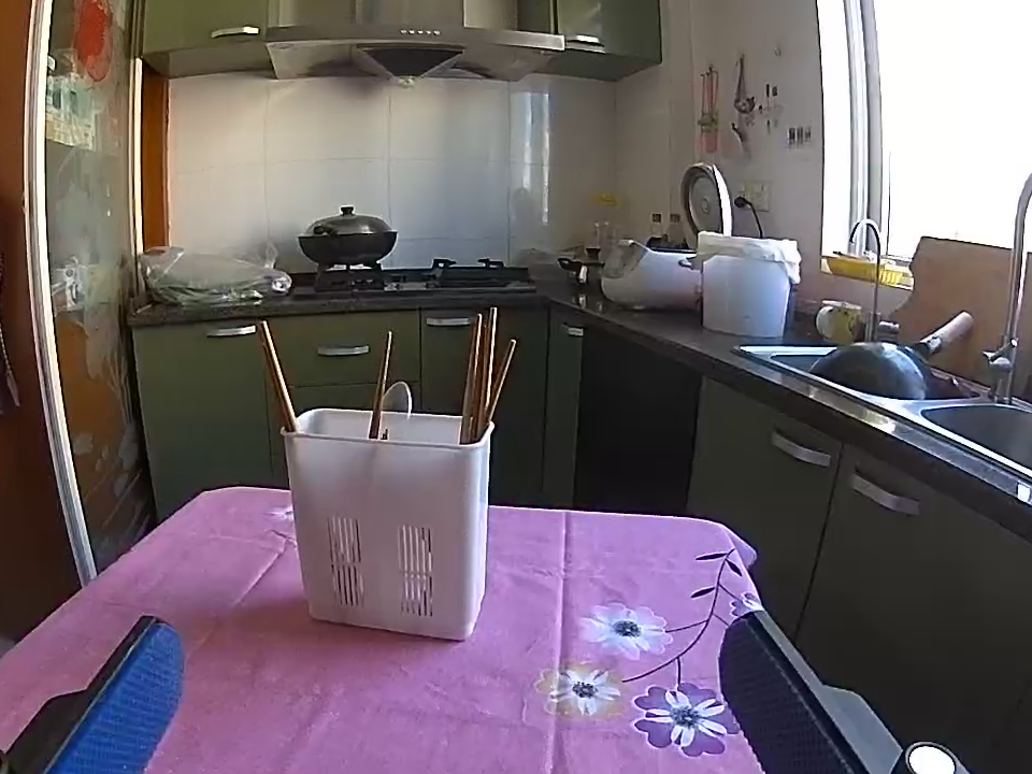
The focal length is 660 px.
- To pick up the basket at x=386, y=513, how wide is it across in metres? Return JSON.
- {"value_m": 0.140}
- Depth reading at the basket at x=386, y=513 in metres? Return JSON.
- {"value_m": 0.455}
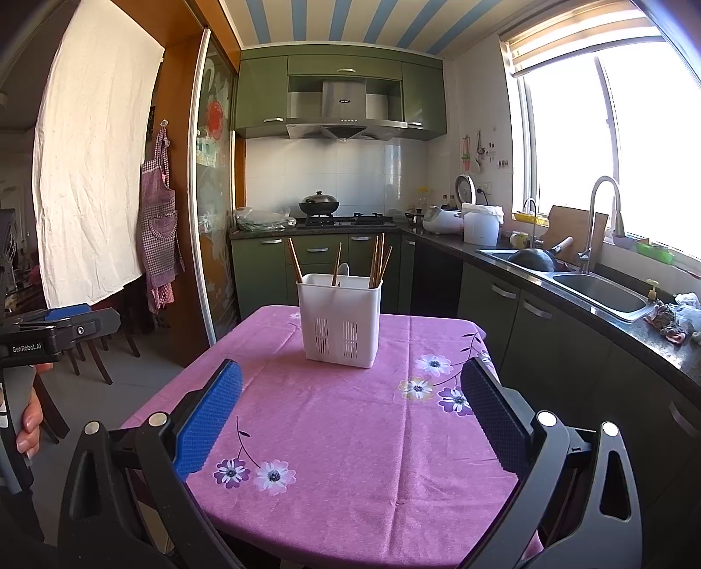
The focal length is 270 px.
- Depth reading at the basket at x=339, y=317 in metres? Return JSON.
- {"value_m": 0.457}
